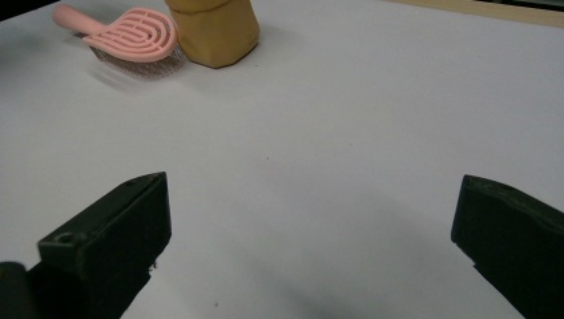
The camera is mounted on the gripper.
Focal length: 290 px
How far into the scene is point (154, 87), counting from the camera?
28.7 centimetres

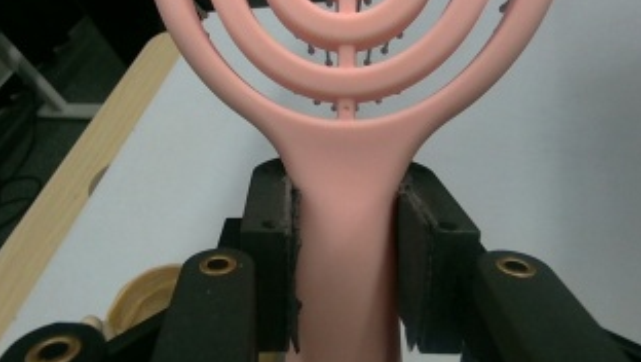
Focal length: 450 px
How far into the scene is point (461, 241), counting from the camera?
7.5 centimetres

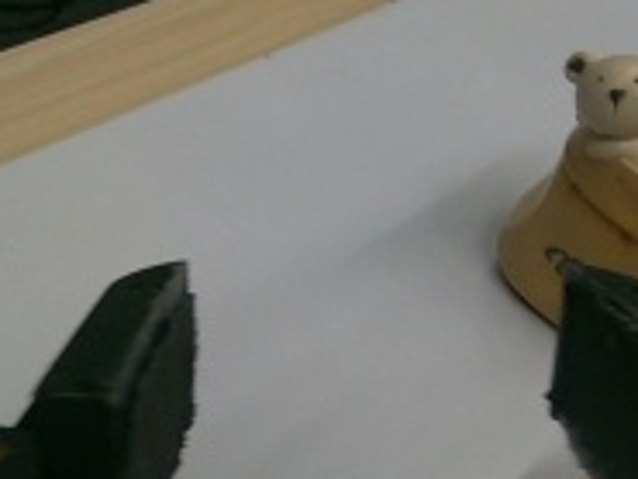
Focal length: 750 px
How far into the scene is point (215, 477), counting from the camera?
22.5 centimetres

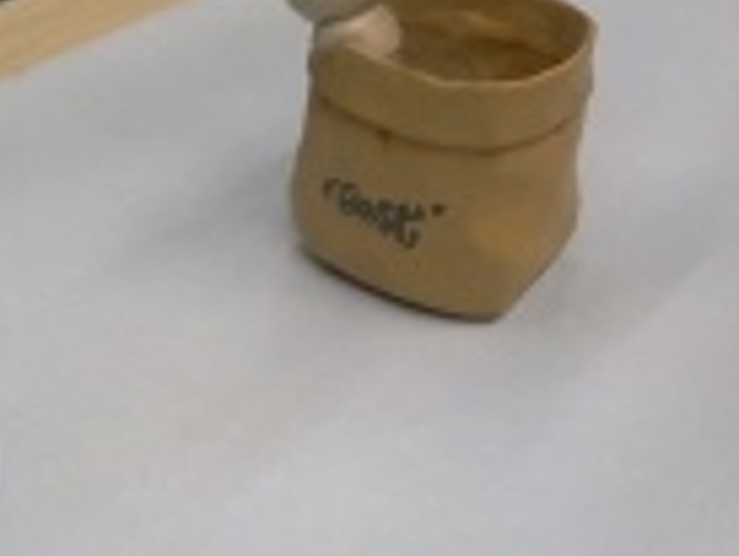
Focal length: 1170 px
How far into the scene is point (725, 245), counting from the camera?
36.3 centimetres

